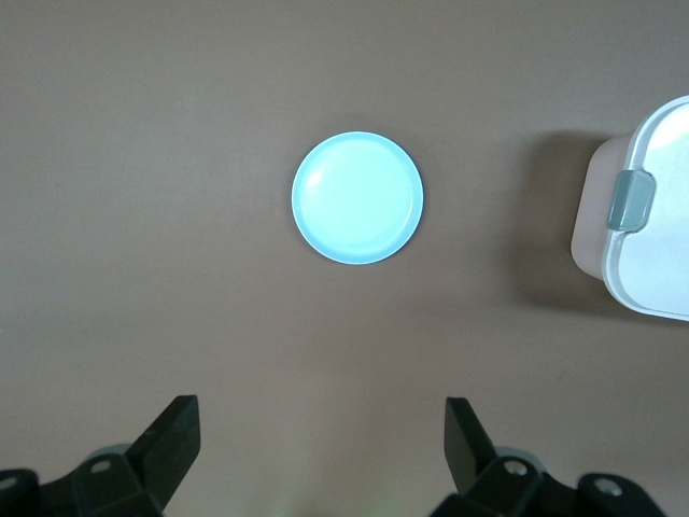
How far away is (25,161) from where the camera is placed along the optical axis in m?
0.62

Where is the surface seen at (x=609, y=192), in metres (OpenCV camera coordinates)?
(0.310, -0.084, 0.490)

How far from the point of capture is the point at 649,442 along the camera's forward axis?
649 millimetres

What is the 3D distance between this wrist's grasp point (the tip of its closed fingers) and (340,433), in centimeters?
54.3

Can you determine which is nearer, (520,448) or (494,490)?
(494,490)

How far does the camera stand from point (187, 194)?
616 millimetres

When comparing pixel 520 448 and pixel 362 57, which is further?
pixel 520 448

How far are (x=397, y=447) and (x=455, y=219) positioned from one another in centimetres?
37.2

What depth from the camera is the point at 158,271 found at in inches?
25.02

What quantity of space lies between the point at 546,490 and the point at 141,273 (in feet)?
2.13

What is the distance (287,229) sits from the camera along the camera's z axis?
619mm

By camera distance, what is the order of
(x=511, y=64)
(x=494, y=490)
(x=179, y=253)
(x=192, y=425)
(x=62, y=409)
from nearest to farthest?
(x=494, y=490) < (x=192, y=425) < (x=511, y=64) < (x=179, y=253) < (x=62, y=409)

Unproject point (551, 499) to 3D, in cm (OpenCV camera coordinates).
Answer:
(4.9, 5.7, 10.0)

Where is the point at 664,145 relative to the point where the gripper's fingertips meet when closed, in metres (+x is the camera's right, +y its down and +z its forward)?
(0.342, -0.185, 0.269)

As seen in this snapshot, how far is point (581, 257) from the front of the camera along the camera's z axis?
1.861ft

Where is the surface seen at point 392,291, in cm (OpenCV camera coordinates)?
(6.7, 4.2, 62.8)

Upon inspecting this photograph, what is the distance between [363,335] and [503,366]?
22.1 centimetres

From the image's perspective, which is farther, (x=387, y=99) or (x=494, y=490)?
(x=387, y=99)

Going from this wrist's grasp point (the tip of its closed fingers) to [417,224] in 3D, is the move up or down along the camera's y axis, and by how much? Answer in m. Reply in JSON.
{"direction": "up", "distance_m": 0.119}

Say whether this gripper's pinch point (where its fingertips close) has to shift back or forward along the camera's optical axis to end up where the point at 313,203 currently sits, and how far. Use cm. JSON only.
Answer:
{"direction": "forward", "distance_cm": 43.8}

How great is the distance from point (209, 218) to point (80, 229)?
202mm

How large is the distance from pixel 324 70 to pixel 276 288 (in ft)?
1.05

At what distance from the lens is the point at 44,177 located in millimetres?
619

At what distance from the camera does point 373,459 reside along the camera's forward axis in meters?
0.67

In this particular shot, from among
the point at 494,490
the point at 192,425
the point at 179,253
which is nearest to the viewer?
the point at 494,490

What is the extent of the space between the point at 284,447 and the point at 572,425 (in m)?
0.46

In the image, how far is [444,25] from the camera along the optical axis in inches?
22.41
